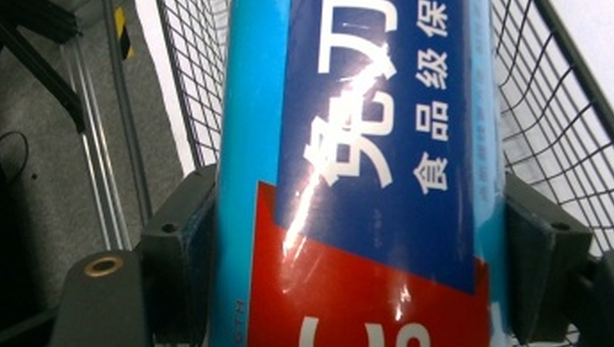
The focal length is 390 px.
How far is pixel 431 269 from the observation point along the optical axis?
0.200ft

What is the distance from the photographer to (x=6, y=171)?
133.3cm

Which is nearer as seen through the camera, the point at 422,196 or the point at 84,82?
the point at 422,196

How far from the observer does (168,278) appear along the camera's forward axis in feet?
0.234

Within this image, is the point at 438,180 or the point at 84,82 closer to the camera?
the point at 438,180

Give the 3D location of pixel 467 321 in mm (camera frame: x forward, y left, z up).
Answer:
(63, -26, -24)

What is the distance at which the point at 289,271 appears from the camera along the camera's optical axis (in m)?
0.062

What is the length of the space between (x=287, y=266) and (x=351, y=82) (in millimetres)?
32

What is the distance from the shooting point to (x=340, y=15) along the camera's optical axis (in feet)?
0.213

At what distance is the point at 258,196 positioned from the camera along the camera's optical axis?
66 mm

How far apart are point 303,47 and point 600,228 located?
7.25 inches

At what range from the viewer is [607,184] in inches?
7.10

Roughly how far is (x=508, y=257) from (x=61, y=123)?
4.857 ft

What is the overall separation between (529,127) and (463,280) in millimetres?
162

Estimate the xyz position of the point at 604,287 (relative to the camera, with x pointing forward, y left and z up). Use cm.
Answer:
(6.3, -4.8, -1.8)

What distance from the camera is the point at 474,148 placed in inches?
2.62

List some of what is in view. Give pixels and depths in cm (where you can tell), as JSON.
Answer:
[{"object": "basket mesh", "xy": [570, 130]}, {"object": "blue box", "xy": [365, 166], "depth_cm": 6.1}]

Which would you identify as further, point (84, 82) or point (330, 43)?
point (84, 82)
